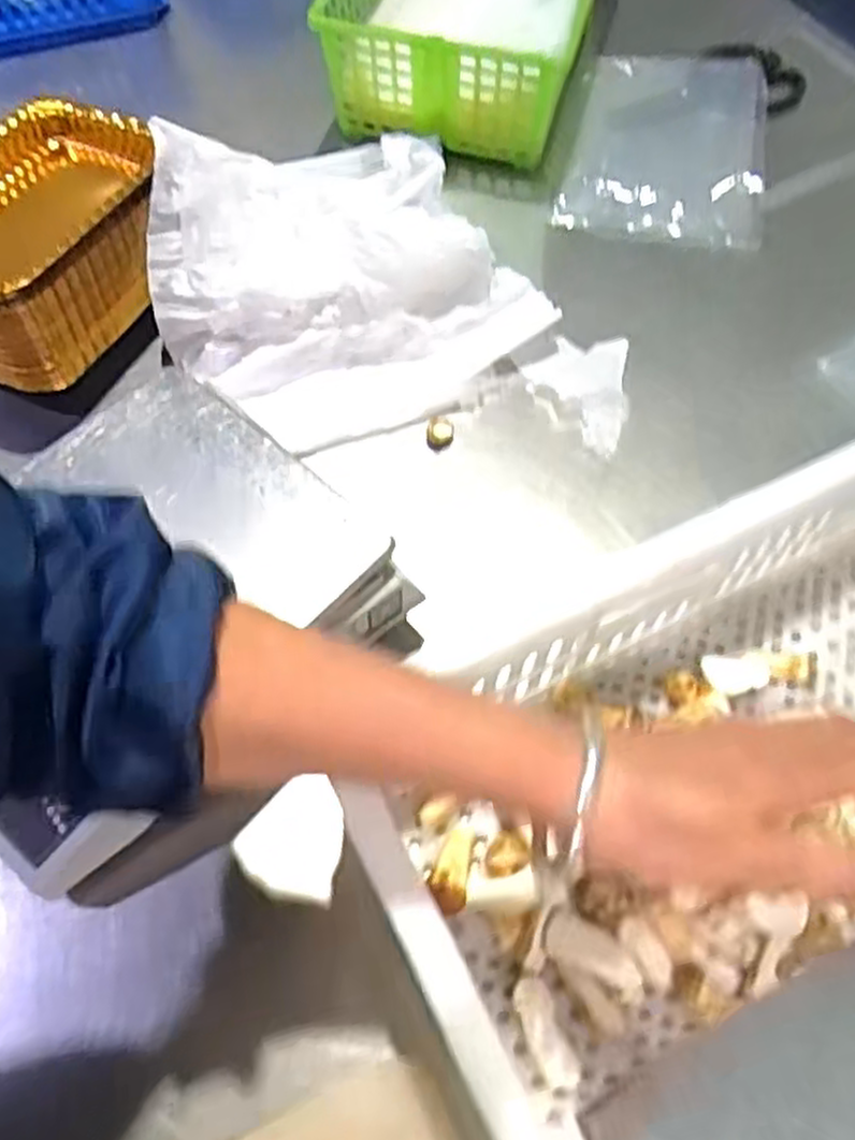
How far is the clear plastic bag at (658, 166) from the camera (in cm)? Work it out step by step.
Edge pixels: (559, 186), (764, 186)
Actual span ≈ 18.2 cm
Span in pixels = 764 - 559 = 205 px
Focal length ≈ 850 px
Depth = focal length * actual span / span in pixels = 850 * 18.2 / 205 = 75.5 cm
